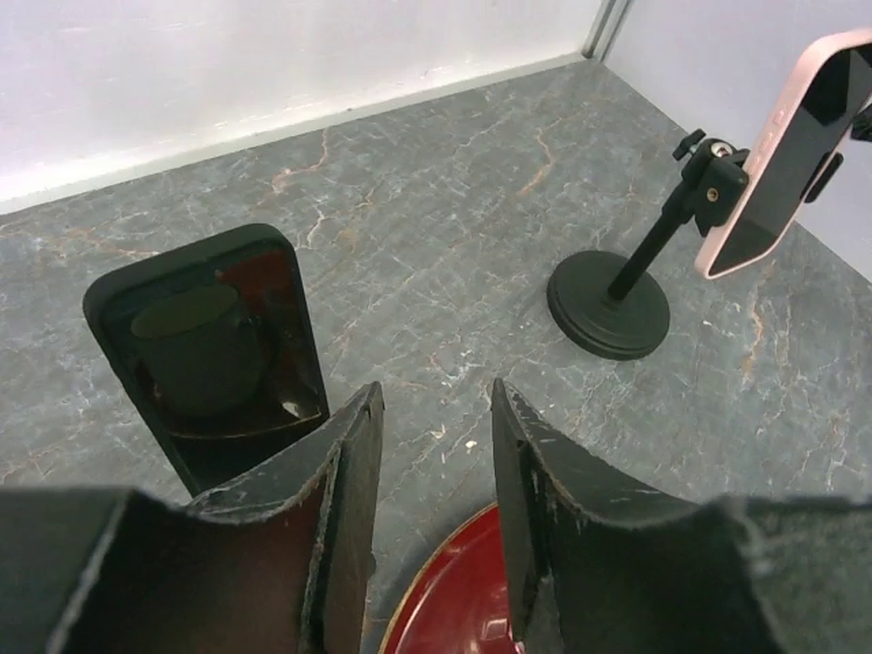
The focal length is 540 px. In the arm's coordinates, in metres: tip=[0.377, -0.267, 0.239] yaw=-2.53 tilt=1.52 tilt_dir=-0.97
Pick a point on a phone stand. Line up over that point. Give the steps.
Phone stand: at (605, 307)
Spot straight below the gripper: (381, 574)
Gap right in the image ≈ 0.176 m
Gap up in the image ≈ 0.216 m
Image right, in the arm's axes = (cos(yaw), sin(yaw)) = (cos(-2.53), sin(-2.53)) = (-0.819, -0.574)
Image up, in the arm's axes = (-sin(yaw), cos(yaw)) = (0.574, -0.819)
Move = gap right * image right + gap up * image up = 0.176 * (-0.819, -0.574) + 0.216 * (0.574, -0.819) = (-0.020, -0.278) m
Target = tip + move = (0.377, -0.267) + (-0.020, -0.278) = (0.357, -0.545) m
Distance to move = sqrt((-0.020)^2 + (-0.278)^2) = 0.279 m
Lined up already (within 0.02 m)? 0.279 >= 0.02, so no
